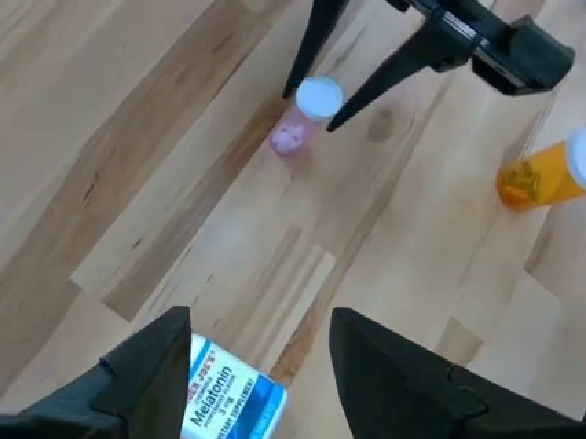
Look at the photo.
Would the orange bottle at 578,169 be on the right or left hand side of a person looking over the camera's shoulder?
Right
Should a person facing the camera turn left to look at the orange bottle at 578,169?
Yes
